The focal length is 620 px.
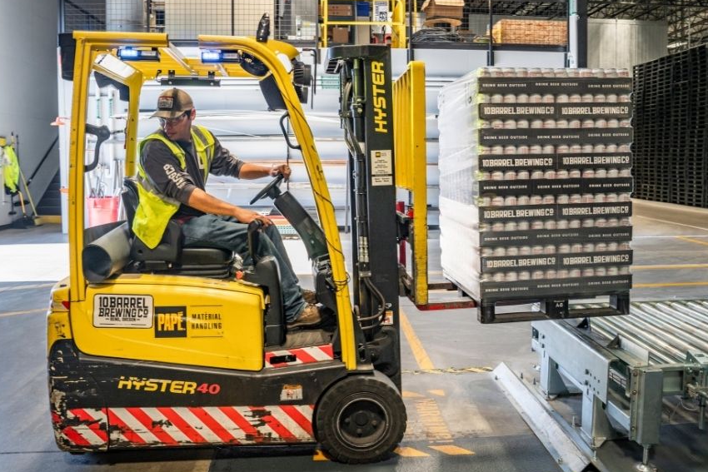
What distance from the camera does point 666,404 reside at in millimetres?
4375

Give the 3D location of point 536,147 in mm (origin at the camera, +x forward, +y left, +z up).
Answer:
(3479, -1026, 497)

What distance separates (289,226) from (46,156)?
13.7 metres

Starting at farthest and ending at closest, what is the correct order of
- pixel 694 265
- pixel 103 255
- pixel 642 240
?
pixel 642 240, pixel 694 265, pixel 103 255

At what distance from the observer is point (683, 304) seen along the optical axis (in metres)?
5.15

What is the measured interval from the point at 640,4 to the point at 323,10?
62.8 feet

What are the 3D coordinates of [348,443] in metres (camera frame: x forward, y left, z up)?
(3.46, 0.03, -1.16)

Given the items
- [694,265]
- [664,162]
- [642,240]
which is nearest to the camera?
[694,265]

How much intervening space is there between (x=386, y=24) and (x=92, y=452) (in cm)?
1169

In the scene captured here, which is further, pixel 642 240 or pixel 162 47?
pixel 642 240

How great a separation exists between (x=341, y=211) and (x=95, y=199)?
544 cm

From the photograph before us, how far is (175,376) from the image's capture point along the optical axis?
10.8ft

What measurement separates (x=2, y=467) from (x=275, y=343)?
1.79 m

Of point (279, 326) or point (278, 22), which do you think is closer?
point (279, 326)

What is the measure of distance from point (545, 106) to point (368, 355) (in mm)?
1745

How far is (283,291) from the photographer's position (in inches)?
143

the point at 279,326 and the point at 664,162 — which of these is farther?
the point at 664,162

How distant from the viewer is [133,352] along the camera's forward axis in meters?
3.30

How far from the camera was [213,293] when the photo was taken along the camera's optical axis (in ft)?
10.8

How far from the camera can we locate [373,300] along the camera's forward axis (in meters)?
3.64

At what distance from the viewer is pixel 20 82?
16.1 meters

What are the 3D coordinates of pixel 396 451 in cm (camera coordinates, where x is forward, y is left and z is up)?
(371, -25, -129)

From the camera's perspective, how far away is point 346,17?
15800 millimetres
